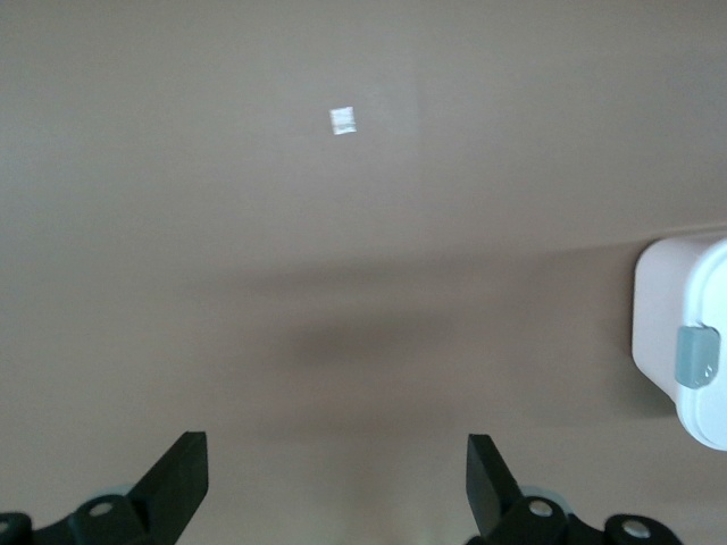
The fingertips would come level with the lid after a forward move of 271 millimeters.
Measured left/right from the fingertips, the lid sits 345 millimeters to the right.
